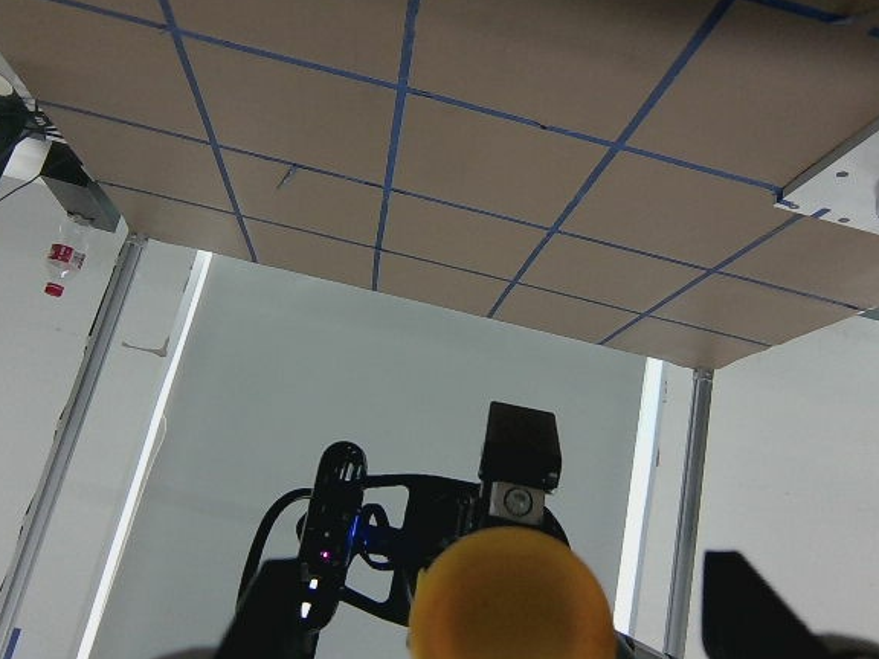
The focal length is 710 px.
Prompt: Suppose you drive the end effector forward by 2 cm. Would you still come up short of the yellow button seen at 508,609? Answer yes or no.
Response: no

